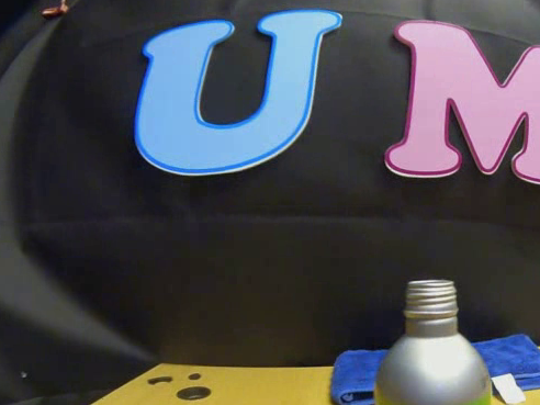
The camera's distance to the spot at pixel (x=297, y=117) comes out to 50.7 cm.
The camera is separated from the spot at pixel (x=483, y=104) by 46.6 cm.
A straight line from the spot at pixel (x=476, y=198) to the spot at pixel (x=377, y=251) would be 18.5 cm long.
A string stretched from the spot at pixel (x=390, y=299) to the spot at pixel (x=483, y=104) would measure 38.6 cm.
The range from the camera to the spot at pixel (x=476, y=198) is 47.1 cm.
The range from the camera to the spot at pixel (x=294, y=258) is 51.6 cm.
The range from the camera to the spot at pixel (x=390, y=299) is 49.3 cm.
